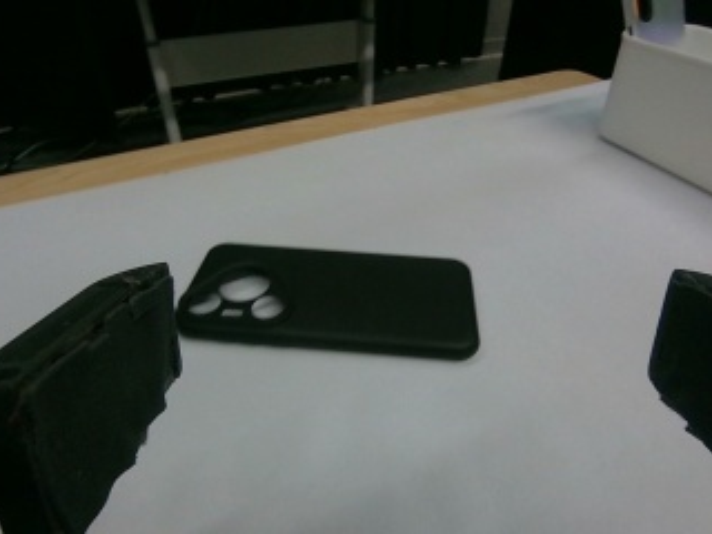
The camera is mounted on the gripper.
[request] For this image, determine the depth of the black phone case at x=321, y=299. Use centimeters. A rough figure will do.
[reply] Depth: 27 centimeters.
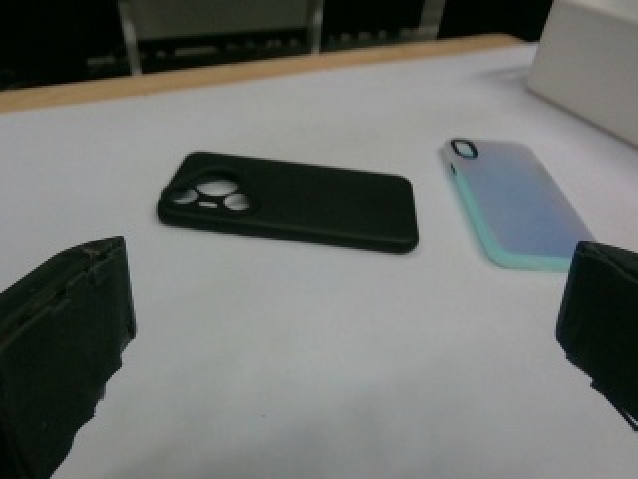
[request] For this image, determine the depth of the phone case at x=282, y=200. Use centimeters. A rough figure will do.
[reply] Depth: 28 centimeters.
